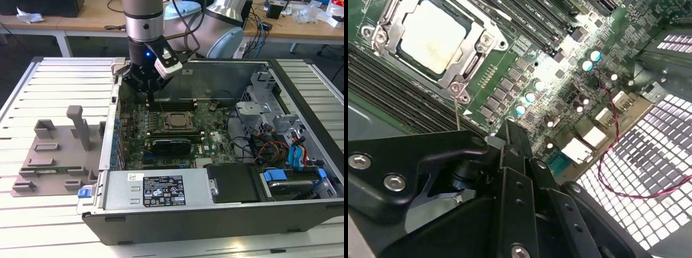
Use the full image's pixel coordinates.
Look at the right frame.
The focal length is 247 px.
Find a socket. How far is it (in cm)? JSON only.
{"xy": [464, 76], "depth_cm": 21.2}
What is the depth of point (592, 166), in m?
0.21
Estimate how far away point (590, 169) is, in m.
0.21
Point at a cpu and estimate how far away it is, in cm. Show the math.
Location: (433, 34)
Edges: (405, 20), (454, 51)
Size in the image = √((454 - 405)² + (51 - 20)²) = 58 px
Actual size ≈ 4.3 cm
Depth = focal length · actual size / size in the image = 247 · 4.3 / 58 = 18.3 cm
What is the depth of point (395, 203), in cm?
6.6
